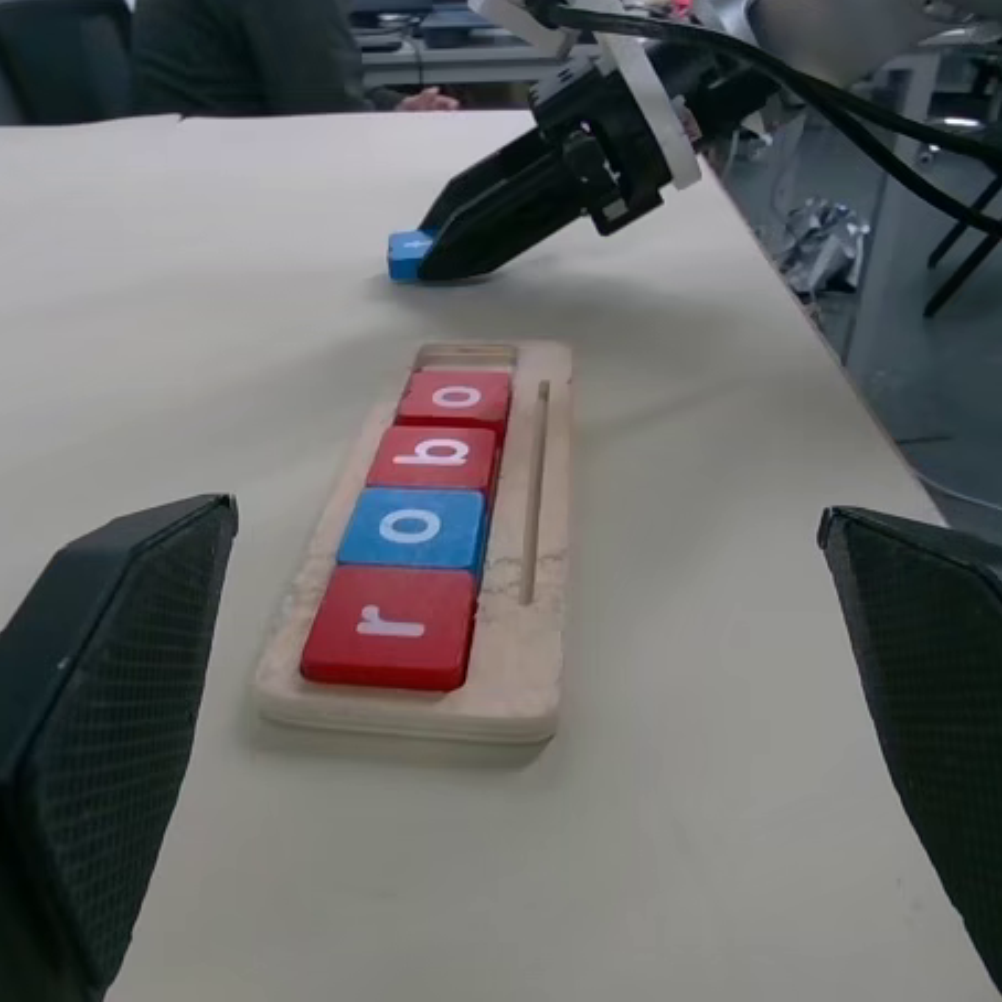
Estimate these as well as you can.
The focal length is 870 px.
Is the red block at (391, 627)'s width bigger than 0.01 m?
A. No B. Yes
B.

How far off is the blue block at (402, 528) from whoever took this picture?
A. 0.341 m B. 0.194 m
B.

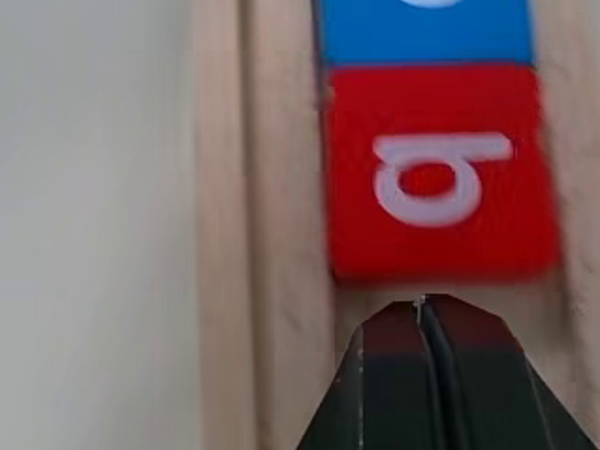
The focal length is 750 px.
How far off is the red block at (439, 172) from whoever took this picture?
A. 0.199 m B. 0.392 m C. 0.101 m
C.

